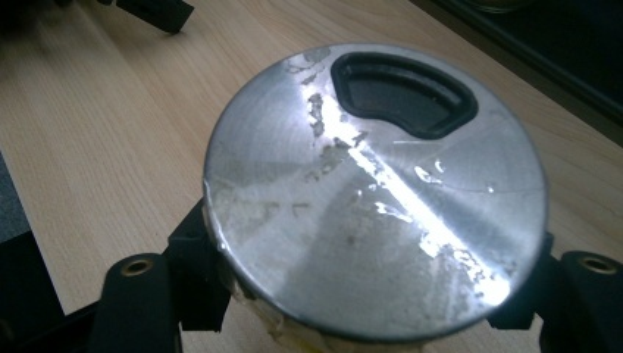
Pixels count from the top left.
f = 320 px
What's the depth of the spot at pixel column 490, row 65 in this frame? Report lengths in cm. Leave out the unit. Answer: 20
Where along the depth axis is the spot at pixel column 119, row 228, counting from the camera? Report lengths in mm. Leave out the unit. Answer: 146
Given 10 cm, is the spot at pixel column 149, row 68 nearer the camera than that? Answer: No.
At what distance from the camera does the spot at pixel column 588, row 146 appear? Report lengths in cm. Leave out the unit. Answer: 17
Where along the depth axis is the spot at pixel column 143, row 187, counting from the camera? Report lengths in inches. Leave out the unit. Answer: 6
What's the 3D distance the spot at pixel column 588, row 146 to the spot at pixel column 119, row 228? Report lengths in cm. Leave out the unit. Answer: 24
